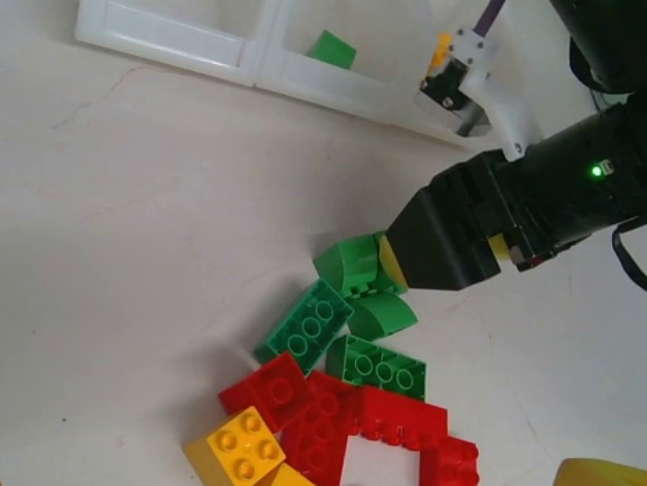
Prompt: To reach the yellow lego at pixel 233,457, which is stationary, would the green brick at pixel 331,50 move closer to the camera or farther from the camera?
Response: closer

Prompt: In the wrist camera's frame, what's the left/right, up/down and forward/back translation from the green lego at pixel 310,327 to the green brick at pixel 331,50? (Unit: meters)
Response: right: 0.024 m, up: 0.207 m and forward: 0.092 m

Prompt: When the yellow lego at pixel 233,457 is moved to the green brick at pixel 331,50, is the motion up or down in the image?
Response: up

